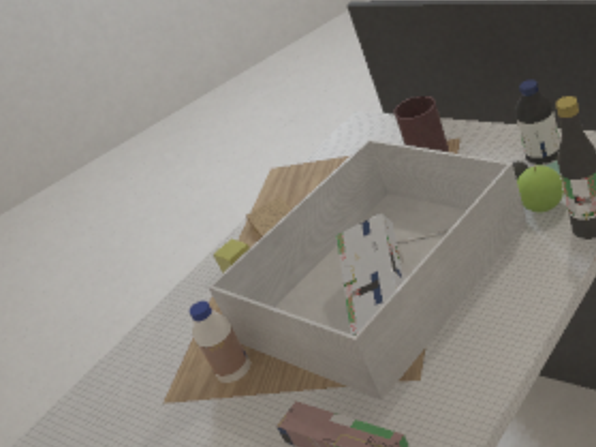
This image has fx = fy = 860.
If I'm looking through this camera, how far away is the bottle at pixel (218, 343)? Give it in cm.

129

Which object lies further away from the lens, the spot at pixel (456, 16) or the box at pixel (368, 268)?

spot at pixel (456, 16)

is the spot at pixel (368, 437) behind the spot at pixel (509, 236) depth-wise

No.

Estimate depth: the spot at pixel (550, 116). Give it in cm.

144

